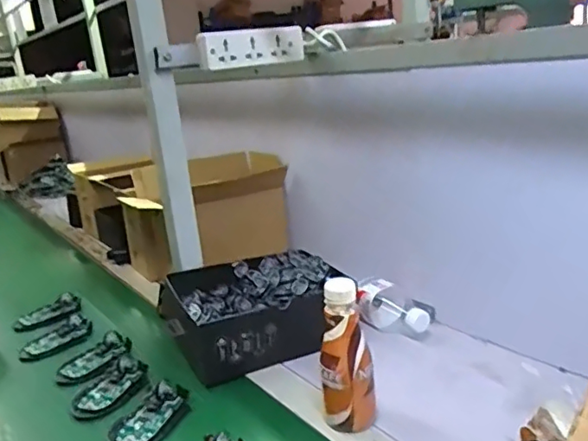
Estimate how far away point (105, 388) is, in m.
0.73
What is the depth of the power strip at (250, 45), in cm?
83.9
